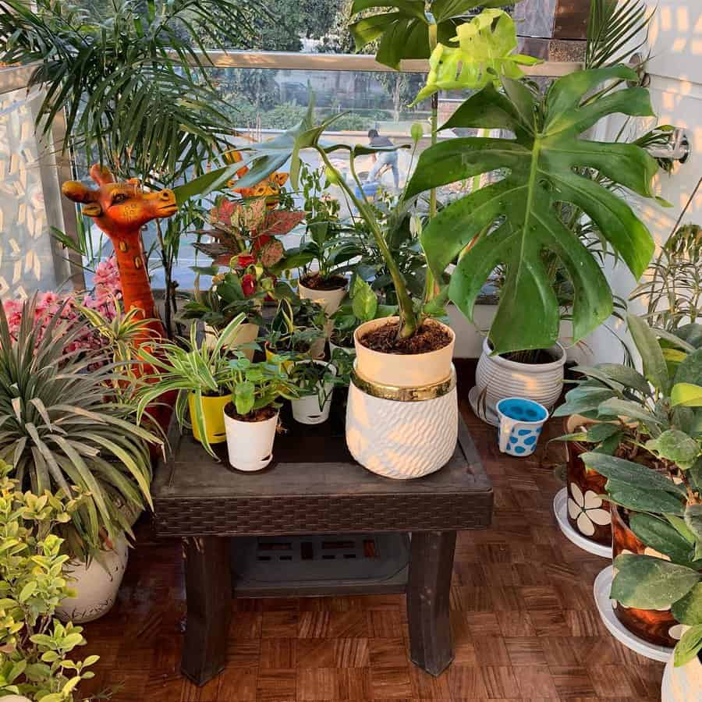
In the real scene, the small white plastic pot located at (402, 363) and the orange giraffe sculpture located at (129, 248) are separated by 62 cm, point to point.
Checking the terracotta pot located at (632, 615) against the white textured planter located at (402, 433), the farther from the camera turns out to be the terracotta pot.
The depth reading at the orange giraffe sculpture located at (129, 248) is 201 cm.
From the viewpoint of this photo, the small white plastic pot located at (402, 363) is 169 cm away.
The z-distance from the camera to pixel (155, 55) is 215 cm.
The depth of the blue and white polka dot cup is 245 cm.
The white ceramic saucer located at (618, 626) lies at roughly 202 cm from the camera.
